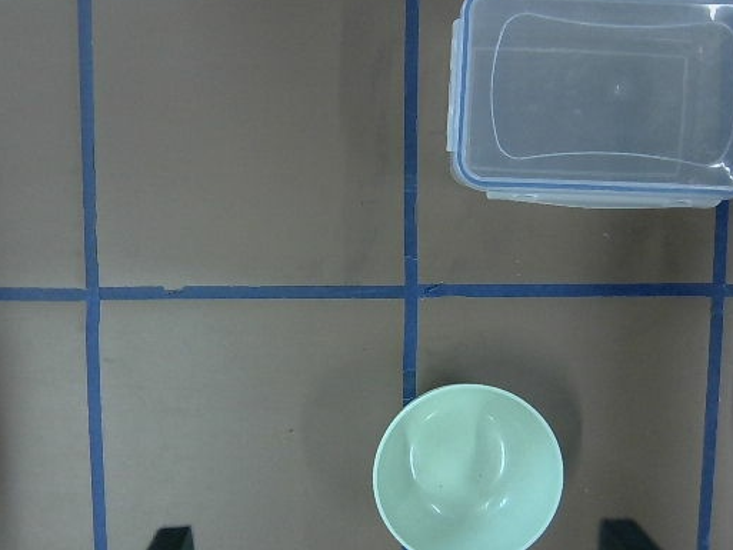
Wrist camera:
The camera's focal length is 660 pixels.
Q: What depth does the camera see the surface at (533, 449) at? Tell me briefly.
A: 19.3 inches or so.
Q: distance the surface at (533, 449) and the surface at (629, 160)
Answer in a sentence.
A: I get 8.4 inches.
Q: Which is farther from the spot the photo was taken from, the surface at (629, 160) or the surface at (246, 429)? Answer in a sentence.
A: I'd go with the surface at (246, 429).
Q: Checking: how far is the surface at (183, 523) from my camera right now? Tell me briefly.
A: About 20.5 inches from the camera.
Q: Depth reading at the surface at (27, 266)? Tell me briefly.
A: Depth: 19.9 inches.
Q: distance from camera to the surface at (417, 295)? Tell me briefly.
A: Approximately 20.3 inches.
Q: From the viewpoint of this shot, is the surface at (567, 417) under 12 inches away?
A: nope
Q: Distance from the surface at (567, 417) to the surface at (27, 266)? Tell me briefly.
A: Somewhere around 17.2 inches.
